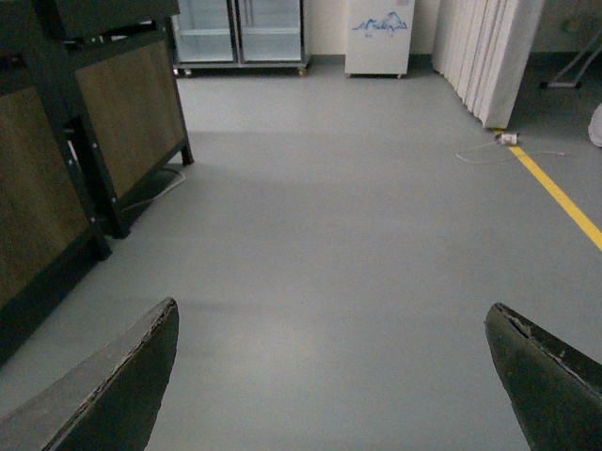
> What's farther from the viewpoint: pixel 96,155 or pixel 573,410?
Pixel 96,155 lies farther out.
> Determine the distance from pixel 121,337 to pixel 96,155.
Approximately 125.2 centimeters.
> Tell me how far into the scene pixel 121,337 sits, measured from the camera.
It's roughly 8.0 centimeters from the lens.
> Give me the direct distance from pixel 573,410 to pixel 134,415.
roughly 8.8 centimeters
